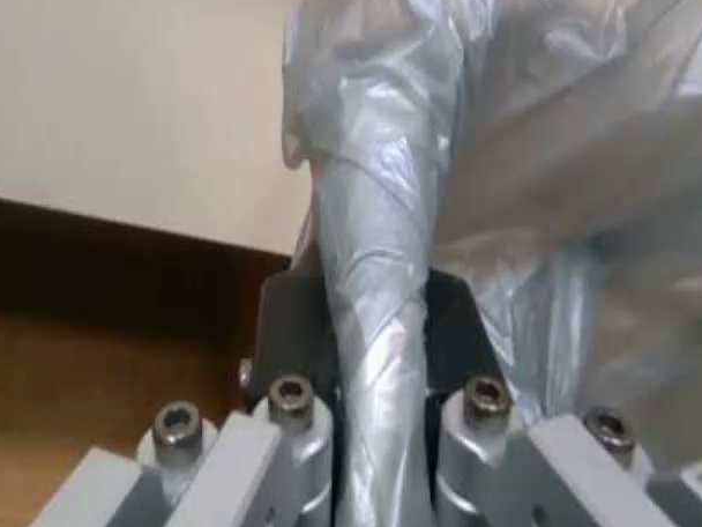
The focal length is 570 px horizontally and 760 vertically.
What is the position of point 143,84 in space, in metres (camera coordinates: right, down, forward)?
(-0.088, -0.057, 0.231)

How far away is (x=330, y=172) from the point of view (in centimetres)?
12.0

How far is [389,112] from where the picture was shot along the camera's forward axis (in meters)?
0.118

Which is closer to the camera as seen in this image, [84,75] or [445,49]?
[445,49]

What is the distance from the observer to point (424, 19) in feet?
0.392

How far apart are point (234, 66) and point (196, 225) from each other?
0.206ft

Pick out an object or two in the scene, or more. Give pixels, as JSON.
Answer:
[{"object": "bag", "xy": [553, 78]}]

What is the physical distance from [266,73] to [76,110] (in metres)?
0.081

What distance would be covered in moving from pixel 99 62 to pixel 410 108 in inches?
6.26

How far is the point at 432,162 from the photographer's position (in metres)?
0.121

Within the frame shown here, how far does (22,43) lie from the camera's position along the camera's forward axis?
21.1 centimetres

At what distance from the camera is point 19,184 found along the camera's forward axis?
0.233 m

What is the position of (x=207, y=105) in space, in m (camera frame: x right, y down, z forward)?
(-0.064, -0.052, 0.244)

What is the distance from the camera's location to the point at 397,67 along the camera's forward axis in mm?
119

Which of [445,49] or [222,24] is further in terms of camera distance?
[222,24]

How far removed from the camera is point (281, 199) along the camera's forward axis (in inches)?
10.93

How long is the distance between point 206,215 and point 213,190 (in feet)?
0.037
